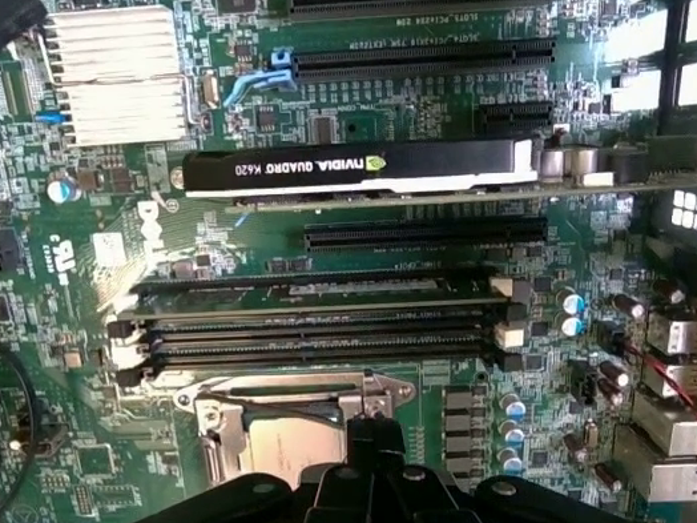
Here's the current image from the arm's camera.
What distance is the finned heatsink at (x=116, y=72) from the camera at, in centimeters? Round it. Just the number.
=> 18
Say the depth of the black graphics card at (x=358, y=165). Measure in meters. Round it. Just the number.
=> 0.13
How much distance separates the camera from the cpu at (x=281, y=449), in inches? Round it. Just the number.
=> 9
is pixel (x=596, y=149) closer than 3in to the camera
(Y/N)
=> N.
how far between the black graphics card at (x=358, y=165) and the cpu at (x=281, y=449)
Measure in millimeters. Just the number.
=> 141
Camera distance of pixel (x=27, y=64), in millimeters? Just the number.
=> 189
